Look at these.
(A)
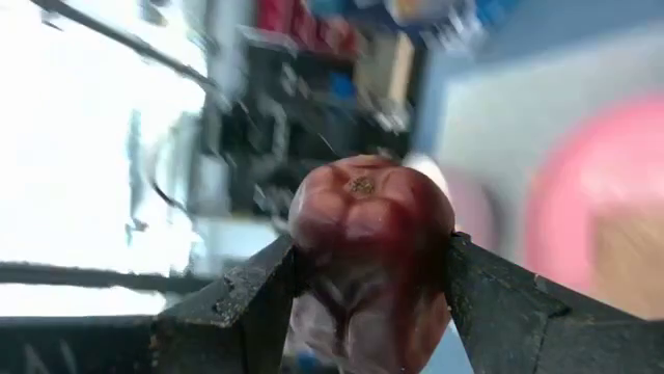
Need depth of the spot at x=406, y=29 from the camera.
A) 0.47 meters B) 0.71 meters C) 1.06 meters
A
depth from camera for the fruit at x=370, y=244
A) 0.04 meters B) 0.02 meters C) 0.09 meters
C
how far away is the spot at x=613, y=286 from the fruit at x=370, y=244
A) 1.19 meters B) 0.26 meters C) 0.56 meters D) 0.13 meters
B
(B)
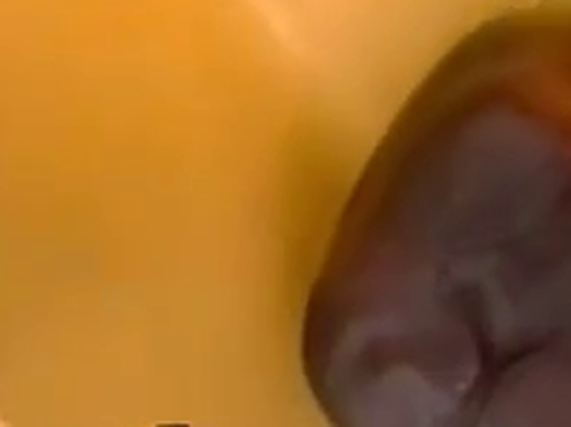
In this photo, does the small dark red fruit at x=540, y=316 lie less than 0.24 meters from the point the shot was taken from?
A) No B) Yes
B
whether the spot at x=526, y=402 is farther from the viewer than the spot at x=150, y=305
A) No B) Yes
A
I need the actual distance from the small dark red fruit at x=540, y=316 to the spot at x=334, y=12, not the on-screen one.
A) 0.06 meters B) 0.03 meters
A
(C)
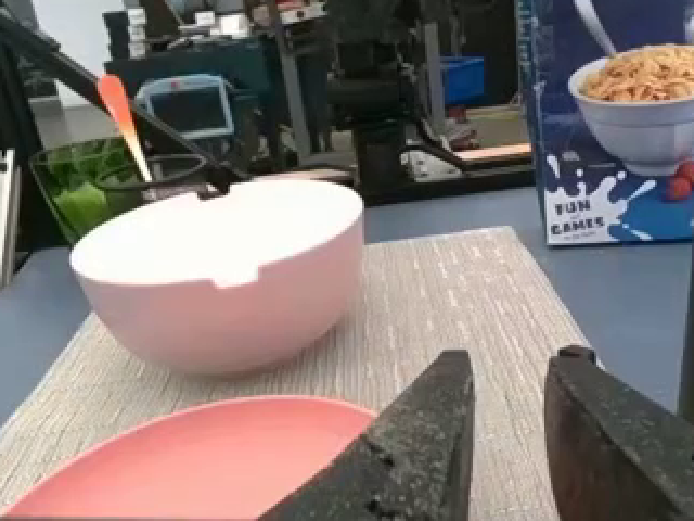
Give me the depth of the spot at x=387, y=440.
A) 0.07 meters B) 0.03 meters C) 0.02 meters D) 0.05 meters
A
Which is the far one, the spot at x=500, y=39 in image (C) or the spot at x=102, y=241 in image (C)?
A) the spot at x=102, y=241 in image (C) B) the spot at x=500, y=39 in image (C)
B
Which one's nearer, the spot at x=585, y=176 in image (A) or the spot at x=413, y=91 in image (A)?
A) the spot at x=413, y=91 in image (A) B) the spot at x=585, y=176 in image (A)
B
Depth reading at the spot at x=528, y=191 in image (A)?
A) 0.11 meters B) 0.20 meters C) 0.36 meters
C
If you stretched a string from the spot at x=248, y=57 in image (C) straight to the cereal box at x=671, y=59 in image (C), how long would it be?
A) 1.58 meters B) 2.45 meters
B
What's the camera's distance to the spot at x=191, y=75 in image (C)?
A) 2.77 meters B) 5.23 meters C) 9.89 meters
A
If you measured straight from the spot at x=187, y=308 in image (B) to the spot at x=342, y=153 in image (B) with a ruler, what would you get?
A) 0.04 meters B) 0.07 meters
A
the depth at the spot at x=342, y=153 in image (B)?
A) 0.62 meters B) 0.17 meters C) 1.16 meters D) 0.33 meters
B
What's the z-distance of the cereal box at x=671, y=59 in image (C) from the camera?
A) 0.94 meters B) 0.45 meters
B
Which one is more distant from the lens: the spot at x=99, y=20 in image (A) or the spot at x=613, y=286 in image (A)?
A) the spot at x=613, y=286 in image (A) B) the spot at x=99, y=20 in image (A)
B
